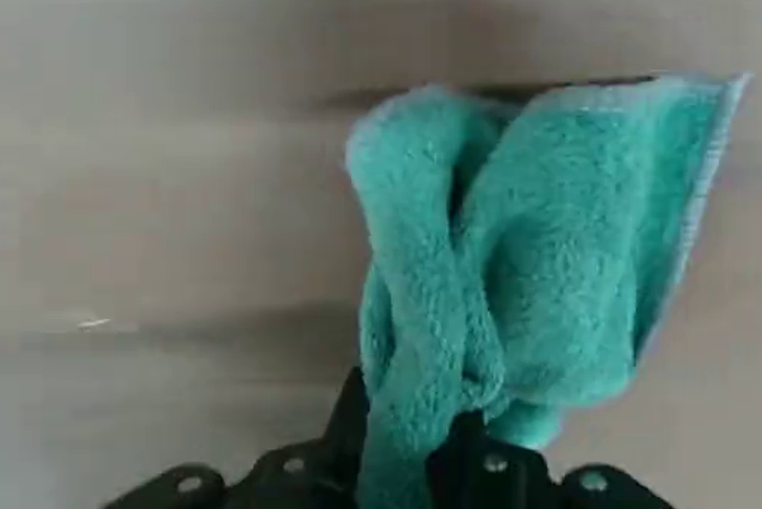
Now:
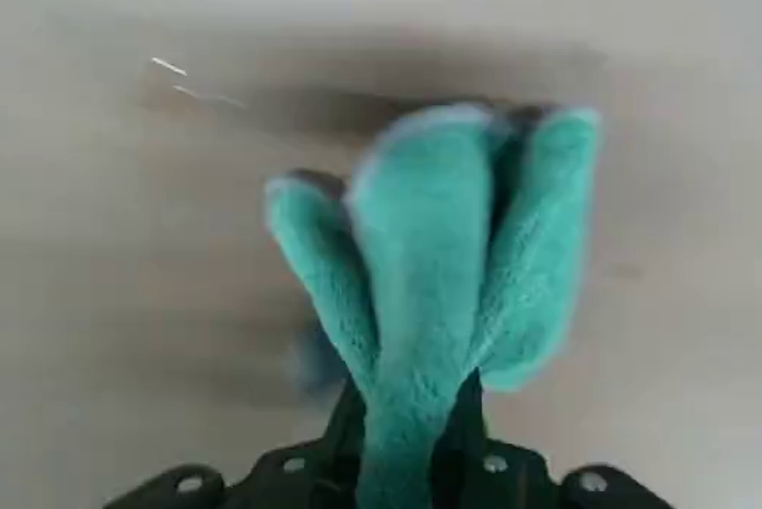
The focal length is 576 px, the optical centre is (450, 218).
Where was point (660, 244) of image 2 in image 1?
out of view
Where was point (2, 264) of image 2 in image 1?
[315, 276]
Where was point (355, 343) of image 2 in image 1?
moved
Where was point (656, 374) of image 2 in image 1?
out of view
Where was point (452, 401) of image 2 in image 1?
moved
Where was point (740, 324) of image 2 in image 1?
out of view
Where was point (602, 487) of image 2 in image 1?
on the gripper
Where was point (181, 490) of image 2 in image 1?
on the gripper
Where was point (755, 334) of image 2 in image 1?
out of view
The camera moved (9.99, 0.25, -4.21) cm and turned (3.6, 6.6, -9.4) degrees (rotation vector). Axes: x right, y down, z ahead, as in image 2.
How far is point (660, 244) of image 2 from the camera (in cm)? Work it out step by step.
In image 1: out of view, so can't triangulate
Estimated depth ~ 23.2 cm
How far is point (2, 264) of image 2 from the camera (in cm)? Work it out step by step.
In image 1: (315, 276)
Lens distortion: small
Without the rotation = (315, 276) rotated by (-3.6, -6.6, 9.4) degrees = (231, 286)
Shift in x = 231 - 2 = 229 px
Pixels from centre = 231 - 450 = -219 px
Depth = (focal length * move right - pixels from centre * move ahead) / shift = (576 * 9.99 - (-219) * (-4.21)) / 229 = (5754.24 - 921.99) / 229 = 4832.25 / 229 = 21.1 cm
